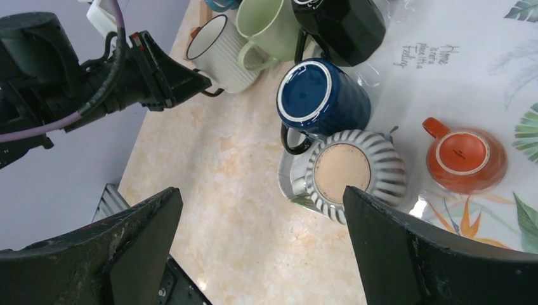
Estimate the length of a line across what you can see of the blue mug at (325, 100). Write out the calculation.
Real span ≈ 7.7 cm
Edge pixels: (301, 131), (346, 74)
Span in pixels = √((346 − 301)² + (131 − 74)²) = 73 px
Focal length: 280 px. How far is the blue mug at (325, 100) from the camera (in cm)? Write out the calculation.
Depth = focal length × real span ÷ span in pixels = 280 × 7.7 ÷ 73 = 29.5 cm
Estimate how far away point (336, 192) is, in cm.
26.6
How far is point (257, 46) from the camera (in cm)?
40.4
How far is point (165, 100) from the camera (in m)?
0.355
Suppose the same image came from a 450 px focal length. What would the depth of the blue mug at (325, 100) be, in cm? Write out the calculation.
Depth = focal length × real span ÷ span in pixels = 450 × 7.7 ÷ 73 = 47.5 cm
